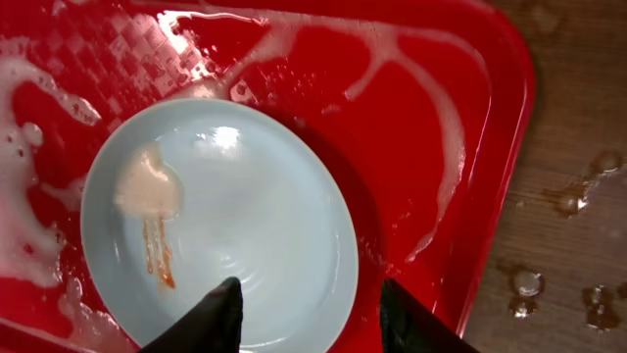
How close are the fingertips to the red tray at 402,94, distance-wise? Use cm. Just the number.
12.3
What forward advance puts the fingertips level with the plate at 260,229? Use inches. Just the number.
3.9
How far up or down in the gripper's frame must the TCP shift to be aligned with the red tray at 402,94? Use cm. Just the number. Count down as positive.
-3.9
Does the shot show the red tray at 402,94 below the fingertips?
no
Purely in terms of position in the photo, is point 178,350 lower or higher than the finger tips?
lower
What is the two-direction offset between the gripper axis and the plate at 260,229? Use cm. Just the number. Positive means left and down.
+3.3, +4.6
